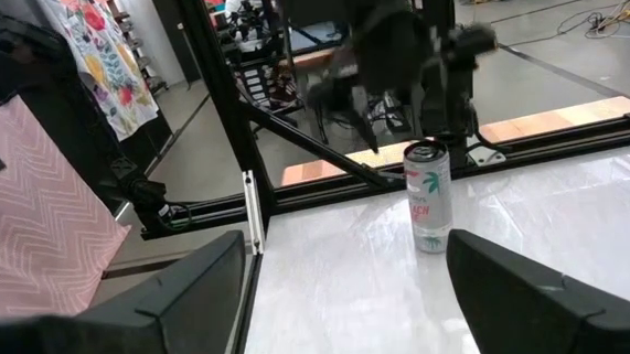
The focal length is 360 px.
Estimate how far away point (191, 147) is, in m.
3.74
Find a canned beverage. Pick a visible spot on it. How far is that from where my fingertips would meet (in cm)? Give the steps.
Where the fingertips would meet: pixel (346, 255), depth ≈ 10.9 cm
Canned beverage: pixel (426, 161), depth ≈ 44.4 cm
Ahead = object depth - fingertip depth = 44.4 - 10.9 = 33.5 cm
Right of the fingertips ≈ 13.0 cm
Down from the fingertips ≈ -5.7 cm
Distance = √(ahead² + right² + down²) = √(33.5² + 13.0² + (-5.7)²) = 36.4 cm
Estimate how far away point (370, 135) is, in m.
0.40
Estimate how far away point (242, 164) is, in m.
0.67
